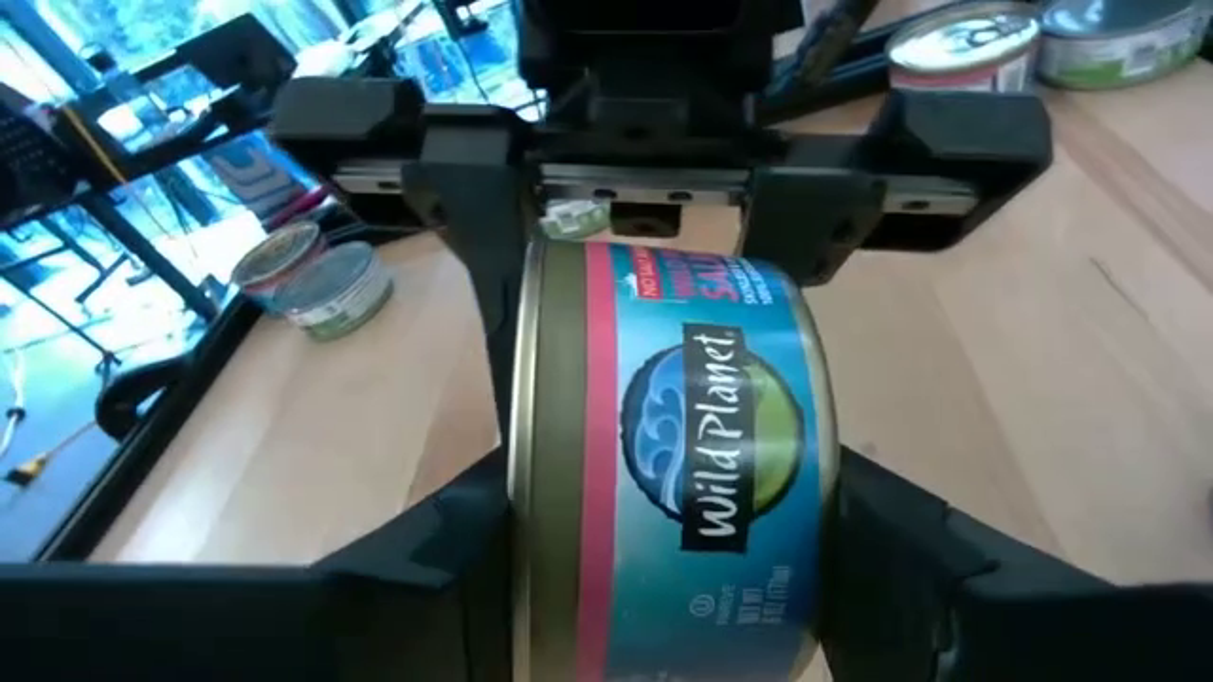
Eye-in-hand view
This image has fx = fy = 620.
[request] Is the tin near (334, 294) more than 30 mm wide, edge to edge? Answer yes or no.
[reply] yes
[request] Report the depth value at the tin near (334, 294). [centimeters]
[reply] Roughly 45.1 cm from the viewpoint.
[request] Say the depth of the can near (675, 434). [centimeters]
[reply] Roughly 8.1 cm.
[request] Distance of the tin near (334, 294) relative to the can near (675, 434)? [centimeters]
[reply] Roughly 43.0 cm.
